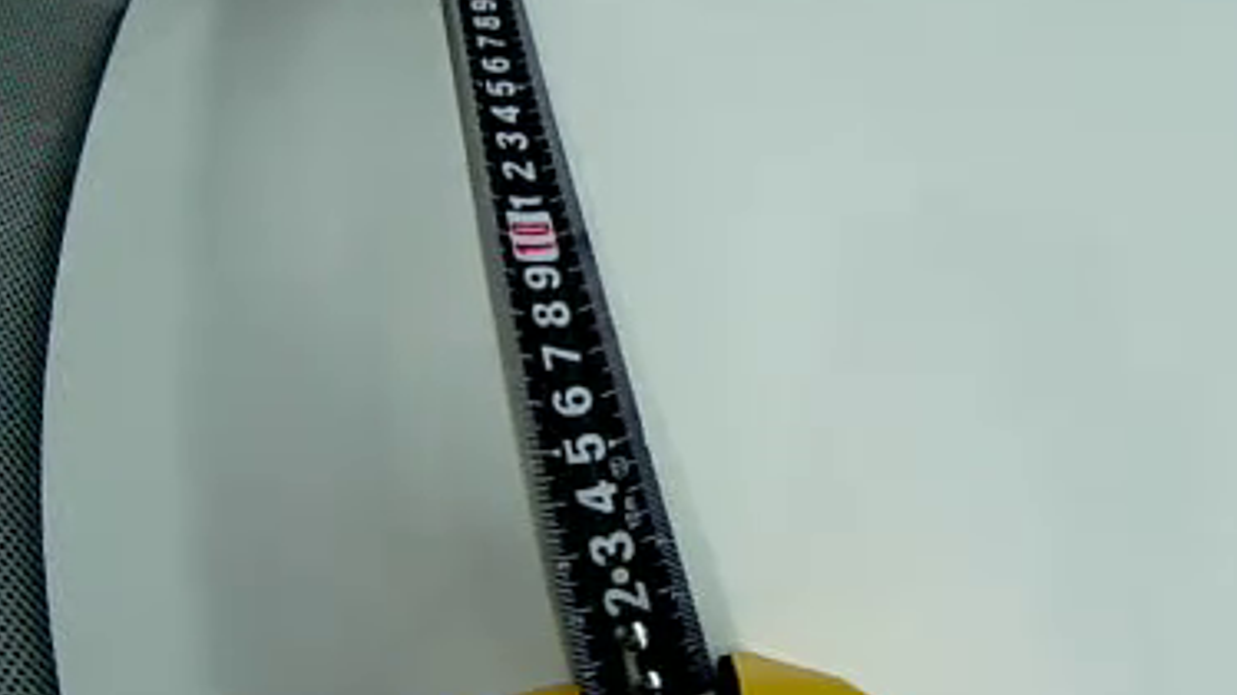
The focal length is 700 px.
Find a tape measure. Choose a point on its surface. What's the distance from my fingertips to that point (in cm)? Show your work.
Where the fingertips would meet: pixel (685, 664), depth ~ 12.5 cm
Tape measure: pixel (620, 584), depth ~ 11.7 cm
Ahead = object depth - fingertip depth = 11.7 - 12.5 = -0.8 cm
Right of the fingertips ~ -1.2 cm
Down from the fingertips ~ -2.0 cm
Distance = sqrt(ahead**2 + right**2 + down**2) = sqrt((-0.8)**2 + (-1.2)**2 + (-2.0)**2) = 2.5 cm
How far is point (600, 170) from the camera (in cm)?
17.3
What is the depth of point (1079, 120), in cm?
17.2
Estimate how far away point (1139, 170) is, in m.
0.165
